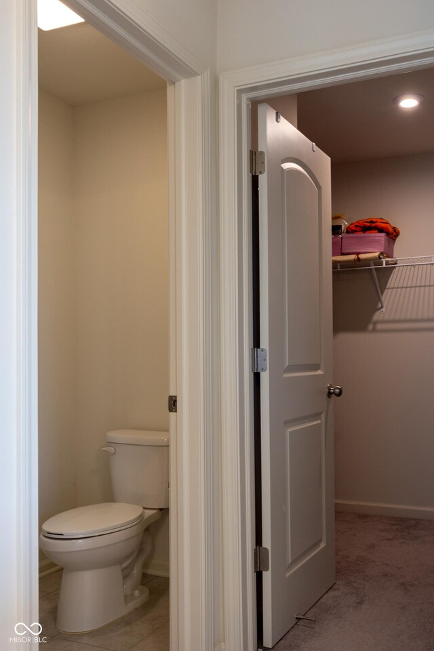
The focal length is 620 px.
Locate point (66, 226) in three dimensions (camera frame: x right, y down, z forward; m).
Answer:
(-0.82, -0.54, 3.37)

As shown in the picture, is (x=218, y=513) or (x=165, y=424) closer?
(x=218, y=513)

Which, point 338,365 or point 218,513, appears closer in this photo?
point 218,513

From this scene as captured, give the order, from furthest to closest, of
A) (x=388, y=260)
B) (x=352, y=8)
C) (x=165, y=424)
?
(x=388, y=260) → (x=165, y=424) → (x=352, y=8)

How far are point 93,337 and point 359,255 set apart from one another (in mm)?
1761

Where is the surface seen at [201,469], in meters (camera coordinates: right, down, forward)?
(-0.05, 0.48, 2.07)

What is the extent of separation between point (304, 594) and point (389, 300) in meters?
2.29

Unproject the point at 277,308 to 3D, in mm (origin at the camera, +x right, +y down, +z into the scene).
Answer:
(229, -66, 2357)

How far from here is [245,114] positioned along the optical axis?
224 cm

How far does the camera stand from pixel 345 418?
4367 mm

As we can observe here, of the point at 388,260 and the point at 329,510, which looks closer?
the point at 329,510

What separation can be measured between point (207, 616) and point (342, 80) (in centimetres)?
187

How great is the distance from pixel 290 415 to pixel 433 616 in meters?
1.08

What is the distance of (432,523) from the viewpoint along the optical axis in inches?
158

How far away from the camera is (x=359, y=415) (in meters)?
4.33

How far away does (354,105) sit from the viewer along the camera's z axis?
3354 millimetres

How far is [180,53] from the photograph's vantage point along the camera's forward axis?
6.55ft

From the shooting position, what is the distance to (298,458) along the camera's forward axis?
252 cm

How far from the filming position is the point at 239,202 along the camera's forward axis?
2195 millimetres

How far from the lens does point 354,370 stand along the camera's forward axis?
4.35 m

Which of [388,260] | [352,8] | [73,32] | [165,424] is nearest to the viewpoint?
[352,8]

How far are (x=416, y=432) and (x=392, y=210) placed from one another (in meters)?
1.53

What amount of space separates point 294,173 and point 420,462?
8.08 feet
